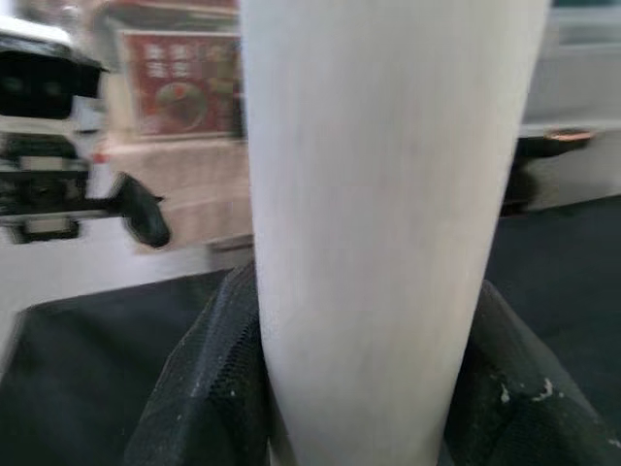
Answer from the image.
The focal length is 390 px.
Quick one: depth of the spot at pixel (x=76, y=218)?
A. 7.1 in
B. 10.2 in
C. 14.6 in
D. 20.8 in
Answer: B.
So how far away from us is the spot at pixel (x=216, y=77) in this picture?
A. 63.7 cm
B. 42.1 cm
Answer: A.
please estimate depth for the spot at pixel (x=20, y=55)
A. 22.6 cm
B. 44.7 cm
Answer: A.
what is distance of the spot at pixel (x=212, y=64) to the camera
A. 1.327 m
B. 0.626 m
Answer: B.
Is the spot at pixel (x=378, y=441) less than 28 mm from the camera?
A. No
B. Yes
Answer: A.
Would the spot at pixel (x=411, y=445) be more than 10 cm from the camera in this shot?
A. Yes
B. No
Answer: B.
